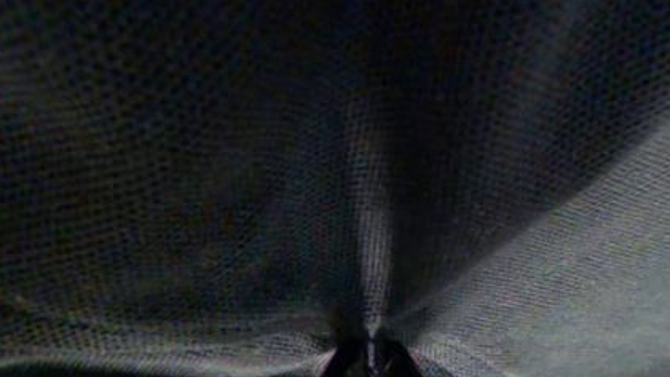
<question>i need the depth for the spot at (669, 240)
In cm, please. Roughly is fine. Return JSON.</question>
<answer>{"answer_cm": 10}</answer>
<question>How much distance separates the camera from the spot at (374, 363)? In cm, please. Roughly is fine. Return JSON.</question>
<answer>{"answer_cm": 10}</answer>
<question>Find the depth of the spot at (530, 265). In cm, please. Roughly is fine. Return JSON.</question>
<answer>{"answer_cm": 10}</answer>
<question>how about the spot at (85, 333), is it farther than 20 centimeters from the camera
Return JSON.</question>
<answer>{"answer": false}</answer>
